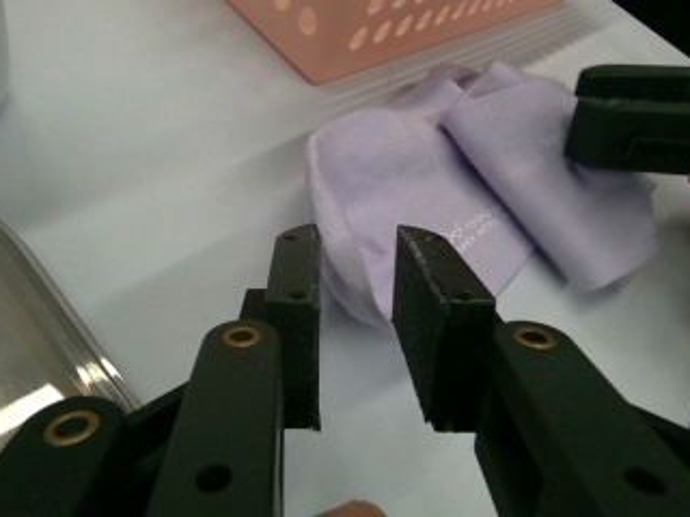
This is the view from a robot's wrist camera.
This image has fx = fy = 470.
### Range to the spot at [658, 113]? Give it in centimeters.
16.2 centimeters

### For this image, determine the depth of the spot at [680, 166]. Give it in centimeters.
16.7 centimeters

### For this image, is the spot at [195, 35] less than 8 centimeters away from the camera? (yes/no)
no

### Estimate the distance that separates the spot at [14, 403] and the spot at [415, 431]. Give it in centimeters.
9.7 centimeters

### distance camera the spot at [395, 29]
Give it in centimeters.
19.3 centimeters

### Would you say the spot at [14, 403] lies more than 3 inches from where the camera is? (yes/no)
yes

